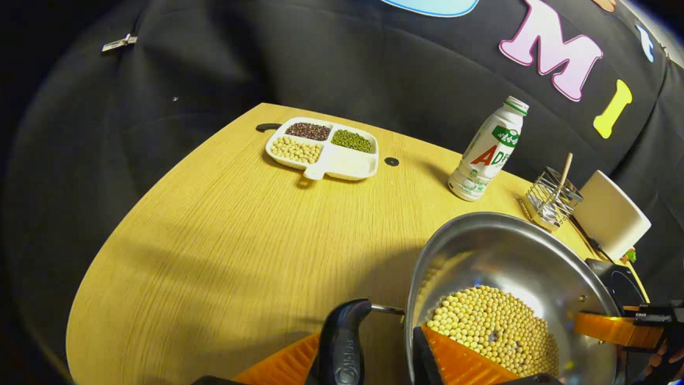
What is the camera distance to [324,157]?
326 millimetres

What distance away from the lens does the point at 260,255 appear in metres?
0.196

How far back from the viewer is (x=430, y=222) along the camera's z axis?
0.301 metres

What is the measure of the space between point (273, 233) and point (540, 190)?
0.499 metres

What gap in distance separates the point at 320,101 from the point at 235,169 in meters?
0.343

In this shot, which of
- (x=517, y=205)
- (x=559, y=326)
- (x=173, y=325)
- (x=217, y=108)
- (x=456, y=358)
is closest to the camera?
(x=456, y=358)

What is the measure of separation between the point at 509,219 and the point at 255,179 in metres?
0.277

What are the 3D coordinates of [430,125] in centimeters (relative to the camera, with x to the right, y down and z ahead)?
(22.7, -20.6, 60.6)

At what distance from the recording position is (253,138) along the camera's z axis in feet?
1.172

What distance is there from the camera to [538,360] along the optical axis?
0.424 feet

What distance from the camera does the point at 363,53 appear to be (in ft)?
1.600

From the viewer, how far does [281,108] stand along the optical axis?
1.647 ft

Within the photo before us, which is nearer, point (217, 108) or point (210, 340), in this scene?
point (210, 340)

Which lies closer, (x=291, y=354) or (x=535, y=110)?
(x=291, y=354)

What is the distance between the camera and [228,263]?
18.1 cm

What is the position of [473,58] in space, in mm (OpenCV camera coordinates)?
(307, -396, 476)

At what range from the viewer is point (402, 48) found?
0.481 metres

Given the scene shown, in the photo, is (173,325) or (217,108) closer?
(173,325)

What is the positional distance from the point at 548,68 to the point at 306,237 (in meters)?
0.783

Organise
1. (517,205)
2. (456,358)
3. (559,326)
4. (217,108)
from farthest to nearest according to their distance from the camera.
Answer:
1. (217,108)
2. (517,205)
3. (559,326)
4. (456,358)

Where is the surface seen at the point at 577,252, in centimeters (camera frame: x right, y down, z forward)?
(48.0, 12.4, 32.5)

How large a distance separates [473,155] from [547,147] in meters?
0.504

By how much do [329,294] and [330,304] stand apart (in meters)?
0.010
